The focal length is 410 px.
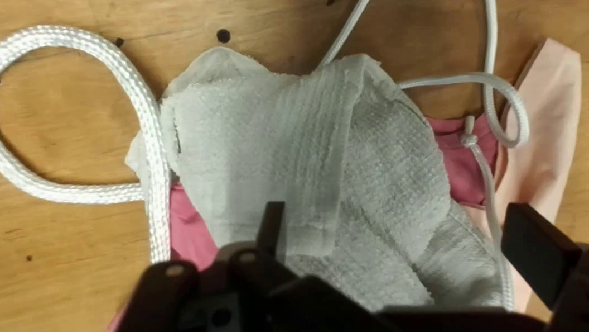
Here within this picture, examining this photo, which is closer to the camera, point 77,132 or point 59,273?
point 77,132

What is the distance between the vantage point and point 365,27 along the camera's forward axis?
0.943 feet

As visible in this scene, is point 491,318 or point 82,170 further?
point 82,170

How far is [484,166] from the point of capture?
30.6 cm

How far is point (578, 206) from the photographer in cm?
32.7

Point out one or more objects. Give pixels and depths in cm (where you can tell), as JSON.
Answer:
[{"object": "peach cloth", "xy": [552, 107], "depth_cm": 30.2}, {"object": "thick white rope", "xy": [152, 179]}, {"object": "thin white cord", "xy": [490, 24]}, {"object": "dark pink cloth", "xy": [467, 158], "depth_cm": 30.7}]

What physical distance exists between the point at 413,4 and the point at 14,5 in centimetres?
27.0

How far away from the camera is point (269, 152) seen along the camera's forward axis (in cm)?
21.5

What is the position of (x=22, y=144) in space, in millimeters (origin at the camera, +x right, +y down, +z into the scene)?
(-195, -16, 307)

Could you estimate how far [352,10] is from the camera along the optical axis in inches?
11.20

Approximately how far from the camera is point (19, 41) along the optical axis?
0.283 meters

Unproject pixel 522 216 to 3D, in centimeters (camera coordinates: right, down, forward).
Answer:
(8.1, 1.8, 14.1)

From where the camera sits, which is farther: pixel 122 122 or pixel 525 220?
pixel 122 122

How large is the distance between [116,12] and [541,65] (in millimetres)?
305

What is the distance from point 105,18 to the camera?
28.5cm

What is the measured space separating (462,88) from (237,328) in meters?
0.253

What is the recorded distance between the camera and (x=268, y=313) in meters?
0.098

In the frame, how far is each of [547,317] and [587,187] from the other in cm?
12.0
